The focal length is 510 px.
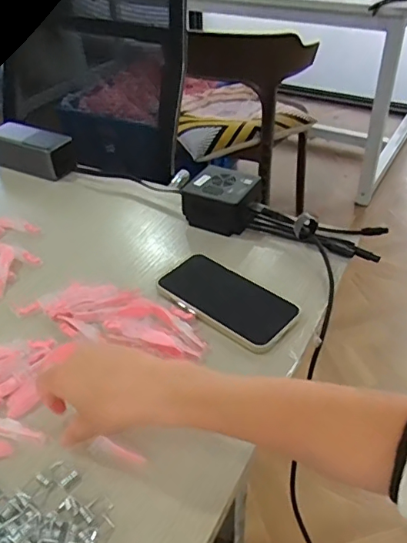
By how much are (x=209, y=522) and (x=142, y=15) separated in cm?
262.2

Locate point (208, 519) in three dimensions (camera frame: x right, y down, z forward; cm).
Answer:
(0.3, 17.7, 35.8)

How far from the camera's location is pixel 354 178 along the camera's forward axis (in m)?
1.996

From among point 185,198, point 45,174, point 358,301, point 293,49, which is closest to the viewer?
point 185,198

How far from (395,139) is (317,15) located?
695mm

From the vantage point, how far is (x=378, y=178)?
192.6 cm

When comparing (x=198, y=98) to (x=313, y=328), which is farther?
(x=198, y=98)

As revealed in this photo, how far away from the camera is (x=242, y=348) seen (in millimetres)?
468

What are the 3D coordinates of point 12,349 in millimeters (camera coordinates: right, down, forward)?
(-180, 73, 479)

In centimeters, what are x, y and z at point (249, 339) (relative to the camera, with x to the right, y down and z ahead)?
(4.3, 6.3, 47.2)

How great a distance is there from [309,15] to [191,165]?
78.3cm

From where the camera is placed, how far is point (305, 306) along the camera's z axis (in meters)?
0.508

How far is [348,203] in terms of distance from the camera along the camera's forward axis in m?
1.967

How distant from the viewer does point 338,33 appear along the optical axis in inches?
68.49

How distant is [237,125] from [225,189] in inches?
34.60

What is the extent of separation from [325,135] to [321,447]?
6.688ft

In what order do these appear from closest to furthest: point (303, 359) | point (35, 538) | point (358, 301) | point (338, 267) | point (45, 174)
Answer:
point (35, 538) < point (303, 359) < point (338, 267) < point (45, 174) < point (358, 301)

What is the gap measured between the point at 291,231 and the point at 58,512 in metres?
0.378

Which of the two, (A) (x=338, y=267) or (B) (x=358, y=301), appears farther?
(B) (x=358, y=301)

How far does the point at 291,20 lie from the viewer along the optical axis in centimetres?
185.8

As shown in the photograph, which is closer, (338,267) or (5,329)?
(5,329)

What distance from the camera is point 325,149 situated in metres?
2.133

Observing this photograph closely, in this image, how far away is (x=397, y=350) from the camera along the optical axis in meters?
1.374
